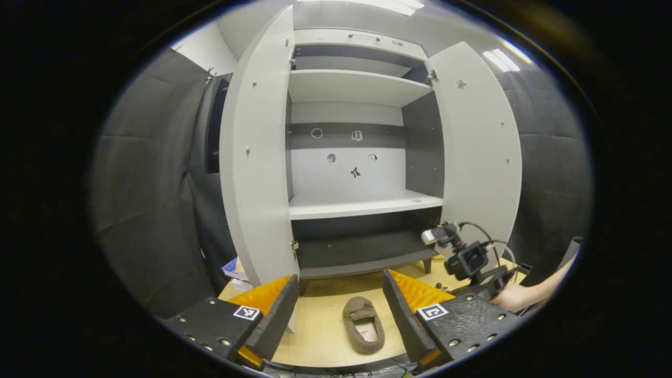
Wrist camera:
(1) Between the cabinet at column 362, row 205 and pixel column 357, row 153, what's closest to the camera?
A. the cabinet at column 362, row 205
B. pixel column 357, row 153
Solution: A
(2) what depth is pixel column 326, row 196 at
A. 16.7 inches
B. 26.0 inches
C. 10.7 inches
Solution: B
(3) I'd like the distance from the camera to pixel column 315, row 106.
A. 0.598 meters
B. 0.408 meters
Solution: A
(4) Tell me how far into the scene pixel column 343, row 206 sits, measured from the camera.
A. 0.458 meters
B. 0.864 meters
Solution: A
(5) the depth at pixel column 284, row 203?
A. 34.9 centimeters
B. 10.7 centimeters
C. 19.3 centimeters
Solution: A
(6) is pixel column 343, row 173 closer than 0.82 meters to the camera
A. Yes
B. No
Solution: A
